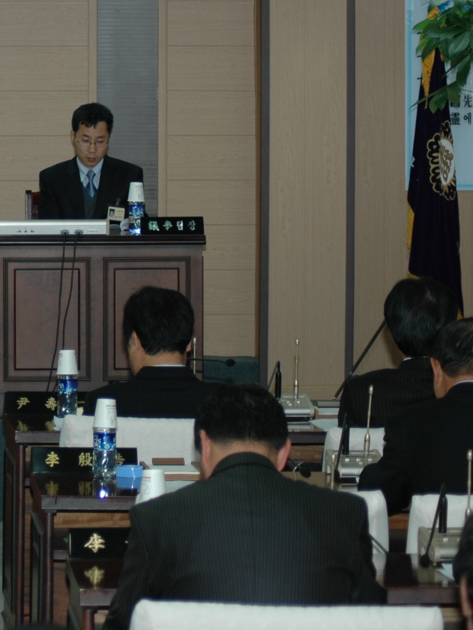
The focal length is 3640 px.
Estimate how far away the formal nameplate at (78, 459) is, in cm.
1023.9
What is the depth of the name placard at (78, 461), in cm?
1023.9
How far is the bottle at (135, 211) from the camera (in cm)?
1507.5
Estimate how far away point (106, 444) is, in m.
10.114
